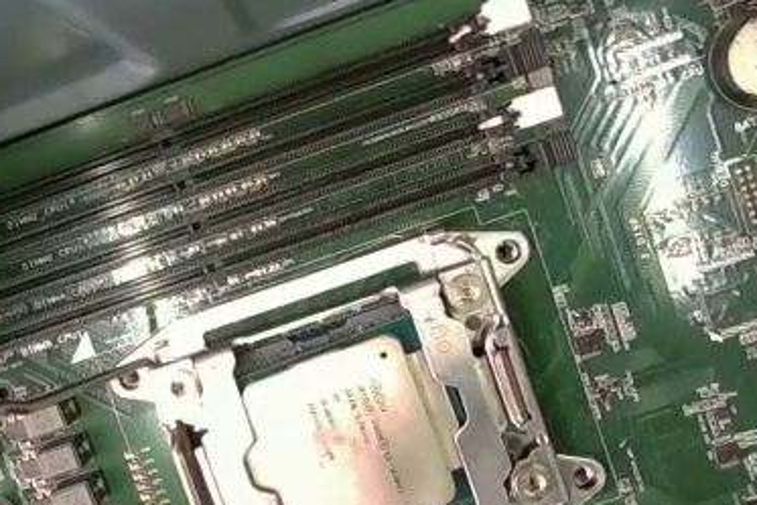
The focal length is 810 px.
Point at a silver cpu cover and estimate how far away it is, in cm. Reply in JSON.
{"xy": [333, 447], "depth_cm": 18.3}
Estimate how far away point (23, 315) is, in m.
0.195
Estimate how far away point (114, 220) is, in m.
0.191
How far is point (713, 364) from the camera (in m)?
0.182
